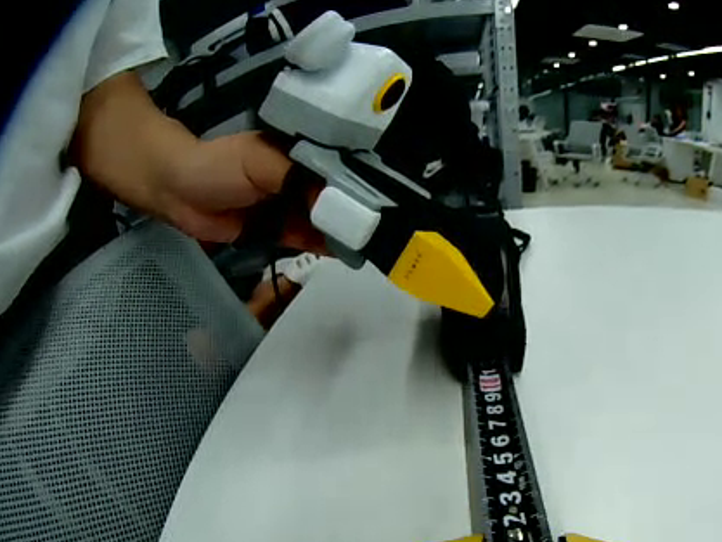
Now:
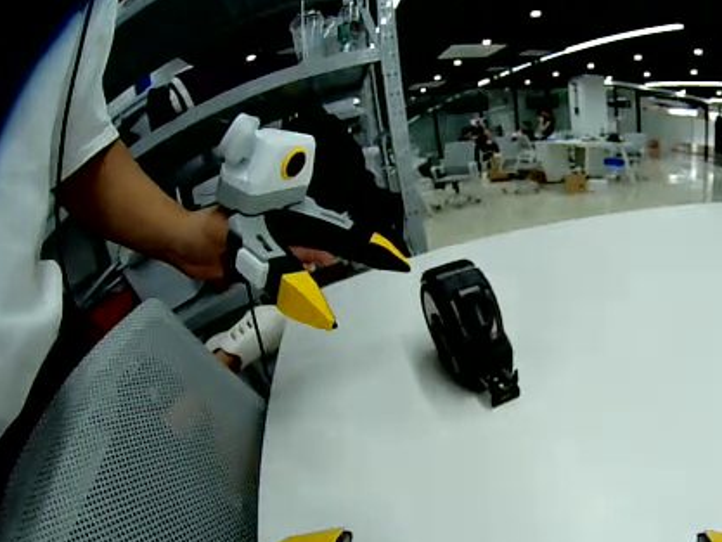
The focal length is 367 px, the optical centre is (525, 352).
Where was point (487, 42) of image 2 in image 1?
[623, 27]
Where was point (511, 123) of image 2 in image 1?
[642, 115]
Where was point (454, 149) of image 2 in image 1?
[580, 128]
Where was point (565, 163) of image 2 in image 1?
[689, 165]
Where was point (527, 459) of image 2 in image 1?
hidden
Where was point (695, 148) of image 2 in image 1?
out of view
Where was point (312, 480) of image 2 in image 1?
[254, 436]
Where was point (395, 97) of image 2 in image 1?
[507, 52]
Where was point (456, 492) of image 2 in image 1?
[377, 514]
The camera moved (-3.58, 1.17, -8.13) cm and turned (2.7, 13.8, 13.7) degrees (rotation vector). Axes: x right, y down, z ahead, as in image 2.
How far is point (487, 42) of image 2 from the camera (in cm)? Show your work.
Same point in image 1: (623, 27)
Lens distortion: too large to triangulate
Depth ≈ 381.7 cm
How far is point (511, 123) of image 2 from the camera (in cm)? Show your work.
Same point in image 1: (642, 115)
Lens distortion: too large to triangulate
Depth ≈ 499.9 cm
